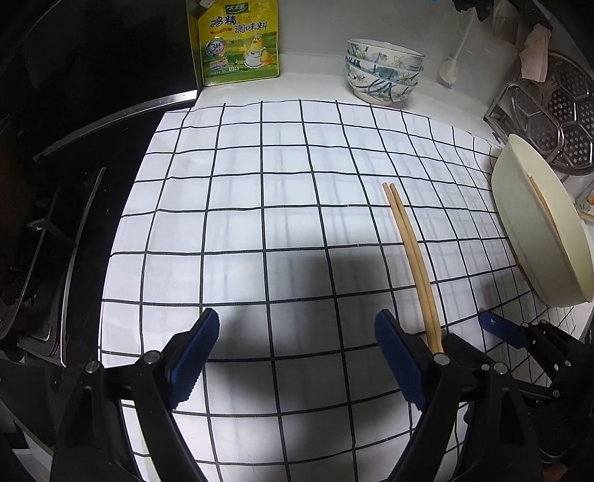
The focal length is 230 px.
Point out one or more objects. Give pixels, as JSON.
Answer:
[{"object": "yellow seasoning pouch", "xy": [237, 40]}, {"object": "metal steamer rack", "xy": [557, 111]}, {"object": "dark stove", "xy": [42, 209]}]

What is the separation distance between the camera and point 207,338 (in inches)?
3.74

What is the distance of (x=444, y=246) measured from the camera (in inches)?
7.52

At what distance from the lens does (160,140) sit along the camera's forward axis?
8.30 inches

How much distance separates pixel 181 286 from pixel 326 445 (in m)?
0.154

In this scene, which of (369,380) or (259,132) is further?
(259,132)

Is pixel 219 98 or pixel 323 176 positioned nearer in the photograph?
pixel 323 176

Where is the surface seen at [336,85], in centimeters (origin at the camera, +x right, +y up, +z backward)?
(6.7, 26.7, -32.5)

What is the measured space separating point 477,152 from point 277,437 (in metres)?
0.453

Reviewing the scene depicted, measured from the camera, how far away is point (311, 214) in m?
0.191

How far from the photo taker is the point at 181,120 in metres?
0.225

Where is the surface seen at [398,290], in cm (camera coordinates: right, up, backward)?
(8.1, -3.9, -16.7)

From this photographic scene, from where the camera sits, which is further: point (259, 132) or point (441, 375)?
point (259, 132)

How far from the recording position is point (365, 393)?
129mm

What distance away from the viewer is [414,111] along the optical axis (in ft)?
1.046

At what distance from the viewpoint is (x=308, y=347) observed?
0.142m

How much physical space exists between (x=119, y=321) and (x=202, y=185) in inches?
5.37

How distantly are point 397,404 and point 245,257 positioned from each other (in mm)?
160
